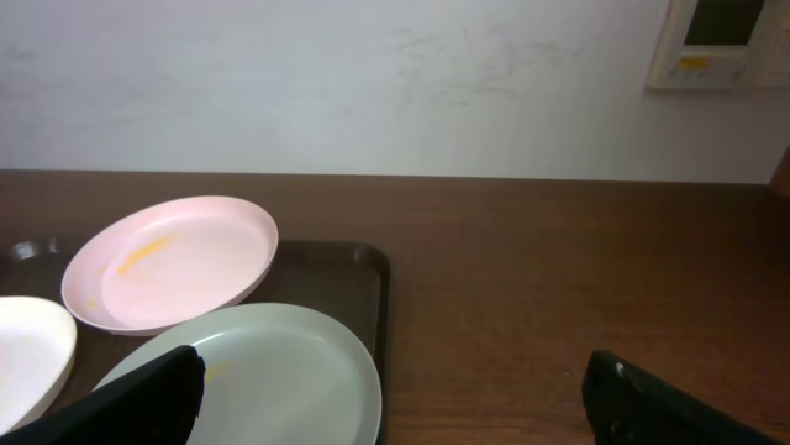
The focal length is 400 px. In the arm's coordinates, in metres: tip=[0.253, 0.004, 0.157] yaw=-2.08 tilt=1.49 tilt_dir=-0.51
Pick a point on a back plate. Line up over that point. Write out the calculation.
Back plate: pixel (174, 262)
Spot straight below the gripper: below the picture
Offset right in the picture ≈ -0.221 m
Offset up in the picture ≈ 0.264 m
Picture right, in the arm's axes = (cos(yaw), sin(yaw)) = (cos(-2.08), sin(-2.08)) = (-0.487, -0.873)
Picture up, in the arm's axes = (-sin(yaw), cos(yaw)) = (0.873, -0.487)
Move = offset right × picture right + offset up × picture up = -0.221 × (-0.487, -0.873) + 0.264 × (0.873, -0.487) = (0.338, 0.064) m
Goal = tip + move = (0.253, 0.004) + (0.338, 0.064) = (0.591, 0.068) m
Length of the move = √(0.338² + 0.064²) = 0.344 m
Lined up to begin with (within 0.02 m)? 0.344 ≥ 0.02, so no
